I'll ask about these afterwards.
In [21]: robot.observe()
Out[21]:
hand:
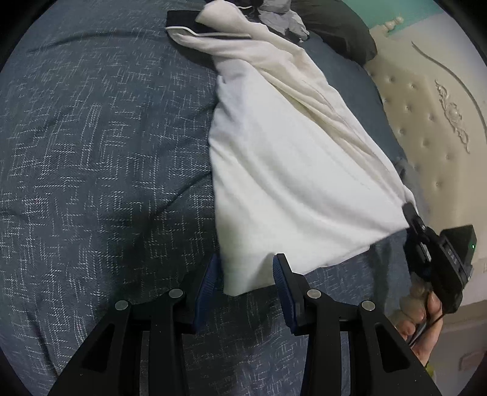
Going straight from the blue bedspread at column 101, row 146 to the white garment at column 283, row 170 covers 14.1 cm.
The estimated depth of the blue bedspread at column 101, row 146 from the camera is 9.5 cm.
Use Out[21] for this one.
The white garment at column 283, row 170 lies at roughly 15.1 cm from the camera.
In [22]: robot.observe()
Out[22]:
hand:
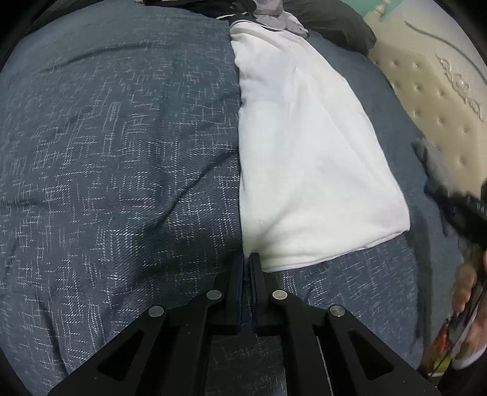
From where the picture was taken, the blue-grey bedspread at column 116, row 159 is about 10.6 cm away.
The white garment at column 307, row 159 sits 16.5 cm from the camera.
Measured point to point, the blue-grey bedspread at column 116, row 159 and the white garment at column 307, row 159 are 16.1 cm apart.
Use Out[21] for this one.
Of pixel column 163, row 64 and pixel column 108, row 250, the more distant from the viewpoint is pixel column 163, row 64.
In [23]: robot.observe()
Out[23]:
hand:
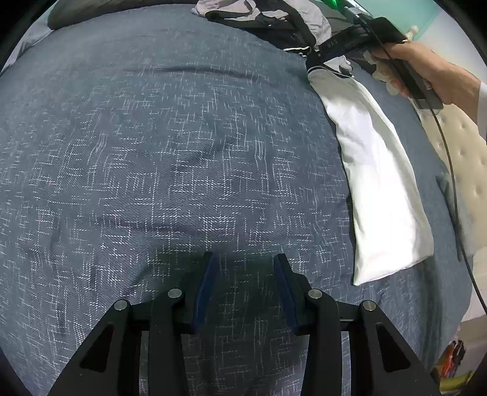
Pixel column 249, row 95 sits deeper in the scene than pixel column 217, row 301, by 9.6 cm.
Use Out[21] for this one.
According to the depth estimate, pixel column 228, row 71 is 15.9 cm from the camera.
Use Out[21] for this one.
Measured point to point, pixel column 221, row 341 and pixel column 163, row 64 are 24.5 cm apart.
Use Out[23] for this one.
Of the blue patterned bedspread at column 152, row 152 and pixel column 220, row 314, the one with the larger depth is the blue patterned bedspread at column 152, row 152.
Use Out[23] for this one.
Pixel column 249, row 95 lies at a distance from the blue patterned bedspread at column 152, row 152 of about 14.3 cm.
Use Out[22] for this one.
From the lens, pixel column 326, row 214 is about 15.5 cm away.
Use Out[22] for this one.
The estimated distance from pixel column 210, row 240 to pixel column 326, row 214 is 10.2 cm.
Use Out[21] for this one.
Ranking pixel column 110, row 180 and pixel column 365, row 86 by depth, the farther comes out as pixel column 365, row 86.
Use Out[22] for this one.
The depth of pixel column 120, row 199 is 9.9 cm.
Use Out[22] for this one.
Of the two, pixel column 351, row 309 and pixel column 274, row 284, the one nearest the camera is pixel column 274, row 284.
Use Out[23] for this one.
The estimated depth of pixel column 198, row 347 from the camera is 9.3 cm.
